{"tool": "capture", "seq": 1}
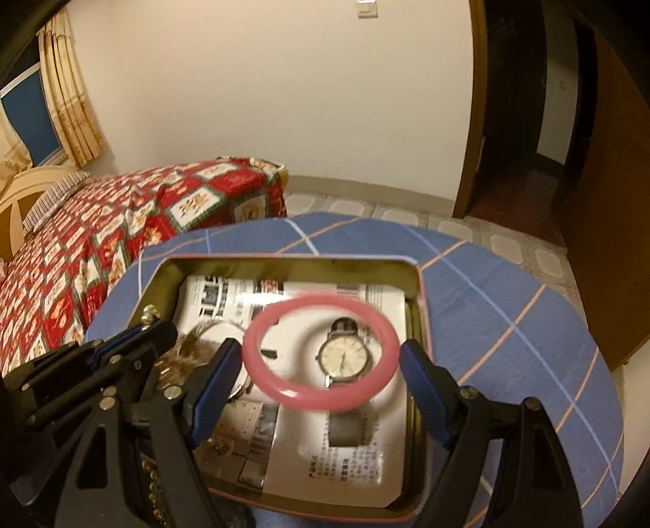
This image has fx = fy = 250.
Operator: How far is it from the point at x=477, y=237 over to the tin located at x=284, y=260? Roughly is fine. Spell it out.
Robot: one thousand two hundred forty-four millimetres
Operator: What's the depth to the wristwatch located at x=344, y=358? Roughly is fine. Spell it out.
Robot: one hundred fifty-one millimetres
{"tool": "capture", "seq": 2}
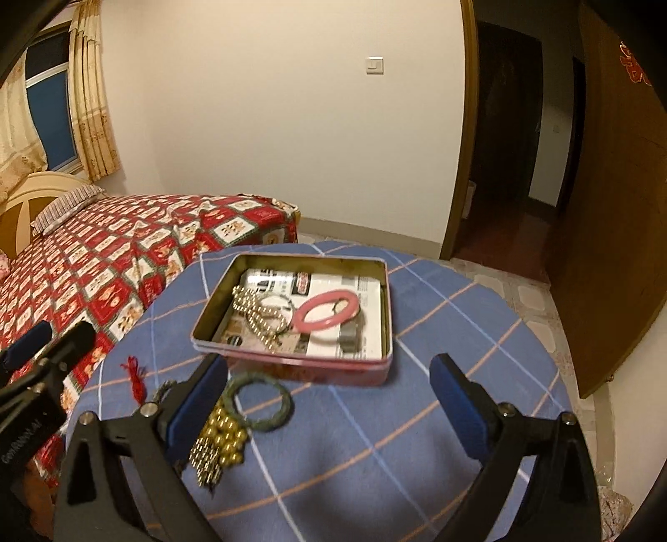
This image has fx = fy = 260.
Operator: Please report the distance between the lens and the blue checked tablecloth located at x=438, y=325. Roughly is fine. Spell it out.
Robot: two hundred eighty-two millimetres
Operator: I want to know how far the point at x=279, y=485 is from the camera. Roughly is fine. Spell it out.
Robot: one hundred sixty-three millimetres
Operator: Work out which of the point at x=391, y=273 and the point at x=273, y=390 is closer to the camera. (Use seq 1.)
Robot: the point at x=273, y=390
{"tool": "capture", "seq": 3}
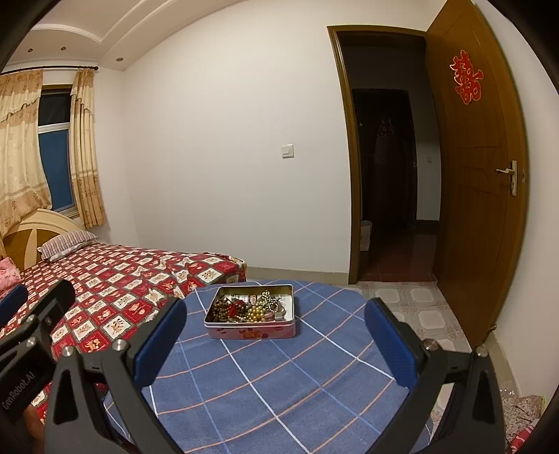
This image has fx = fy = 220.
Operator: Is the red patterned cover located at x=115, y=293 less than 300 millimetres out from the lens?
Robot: no
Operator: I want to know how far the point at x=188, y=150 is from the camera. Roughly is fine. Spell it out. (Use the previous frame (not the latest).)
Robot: one thousand five hundred ninety-seven millimetres
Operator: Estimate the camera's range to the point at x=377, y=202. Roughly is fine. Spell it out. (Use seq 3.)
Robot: two thousand eight hundred twelve millimetres
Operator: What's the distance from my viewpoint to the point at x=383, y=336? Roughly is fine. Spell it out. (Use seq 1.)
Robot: one hundred twenty-two millimetres
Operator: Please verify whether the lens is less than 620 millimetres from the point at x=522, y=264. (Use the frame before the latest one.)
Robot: no
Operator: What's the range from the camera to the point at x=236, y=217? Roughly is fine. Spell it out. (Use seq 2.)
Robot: five hundred fifty-one millimetres
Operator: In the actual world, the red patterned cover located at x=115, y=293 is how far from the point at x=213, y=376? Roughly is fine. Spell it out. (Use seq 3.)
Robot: five hundred sixty-one millimetres
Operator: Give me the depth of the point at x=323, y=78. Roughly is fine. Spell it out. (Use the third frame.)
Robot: one thousand one hundred ninety-two millimetres
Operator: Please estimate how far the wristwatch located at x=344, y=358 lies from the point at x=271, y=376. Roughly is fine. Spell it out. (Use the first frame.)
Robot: fifty-nine millimetres
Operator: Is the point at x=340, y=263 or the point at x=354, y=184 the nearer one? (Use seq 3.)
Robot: the point at x=354, y=184
